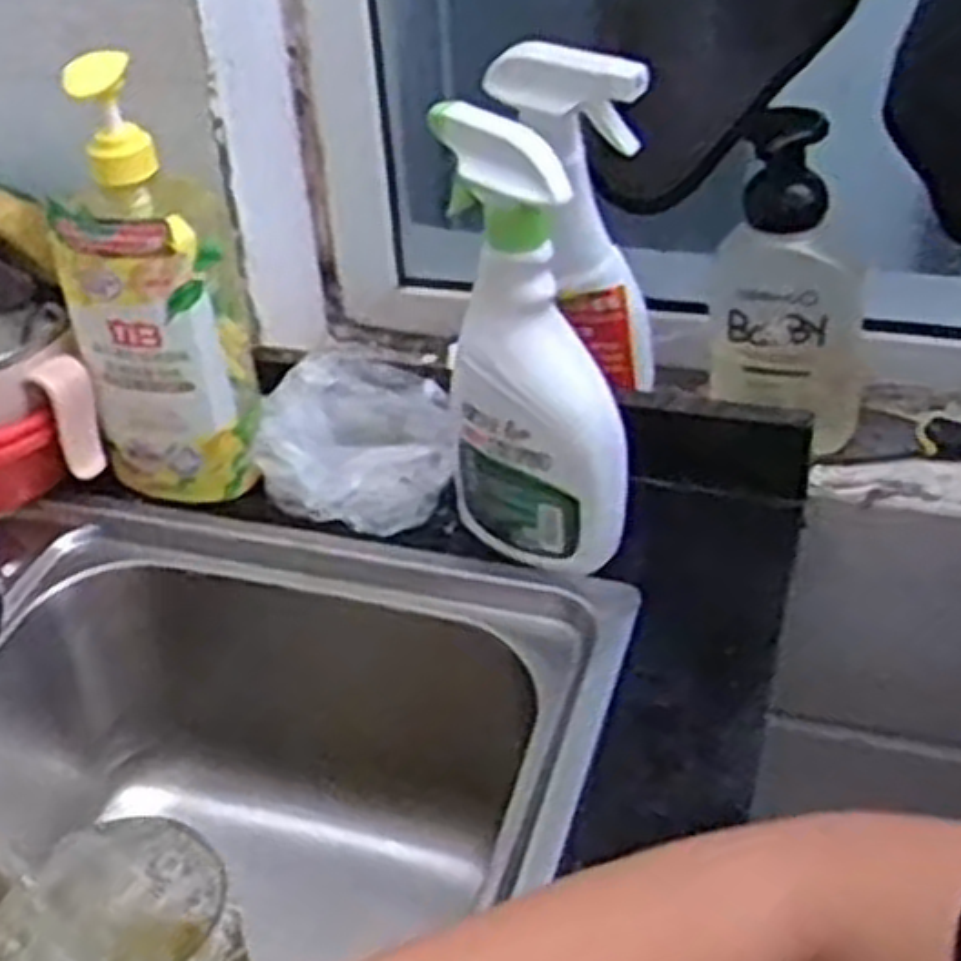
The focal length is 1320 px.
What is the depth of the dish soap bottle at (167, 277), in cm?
76.4
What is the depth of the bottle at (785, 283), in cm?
77.4
